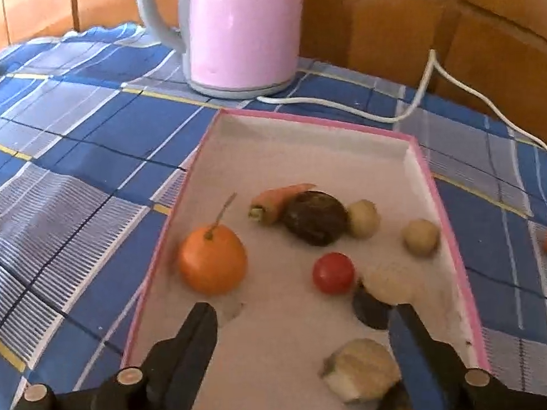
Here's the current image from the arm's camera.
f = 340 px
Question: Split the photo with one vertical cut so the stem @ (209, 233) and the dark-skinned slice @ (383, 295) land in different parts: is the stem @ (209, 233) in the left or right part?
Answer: left

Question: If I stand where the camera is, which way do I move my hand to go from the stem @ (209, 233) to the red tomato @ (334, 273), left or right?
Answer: right

